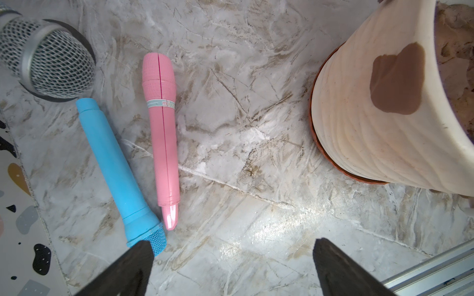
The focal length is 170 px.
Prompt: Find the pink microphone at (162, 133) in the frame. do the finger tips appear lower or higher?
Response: In the frame, the finger tips appear lower than the pink microphone at (162, 133).

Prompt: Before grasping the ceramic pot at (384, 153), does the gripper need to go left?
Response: no

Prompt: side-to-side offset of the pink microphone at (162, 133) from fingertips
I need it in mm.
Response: 100 mm left.

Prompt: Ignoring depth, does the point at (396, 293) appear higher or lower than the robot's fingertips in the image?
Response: The point at (396, 293) is lower in the image.

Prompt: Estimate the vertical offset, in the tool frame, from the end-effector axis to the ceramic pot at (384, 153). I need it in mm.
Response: Shift 20 mm up.

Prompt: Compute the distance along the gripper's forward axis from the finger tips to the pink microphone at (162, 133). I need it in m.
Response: The pink microphone at (162, 133): 0.158 m.

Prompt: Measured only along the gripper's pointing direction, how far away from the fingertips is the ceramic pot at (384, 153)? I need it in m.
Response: Looks like 0.073 m.

